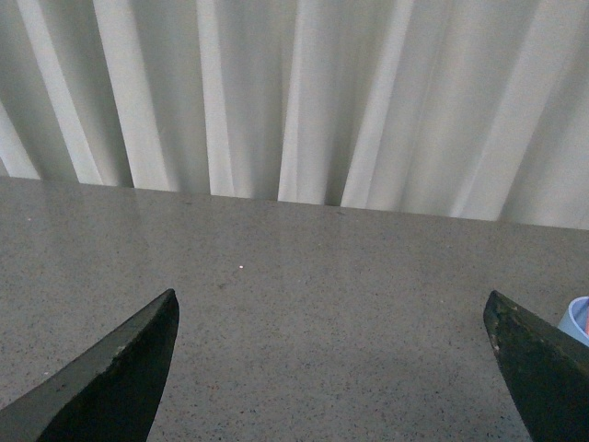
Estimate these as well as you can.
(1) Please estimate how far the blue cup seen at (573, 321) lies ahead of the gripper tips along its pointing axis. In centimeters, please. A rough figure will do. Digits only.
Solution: 16
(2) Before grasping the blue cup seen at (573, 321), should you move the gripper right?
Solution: Yes
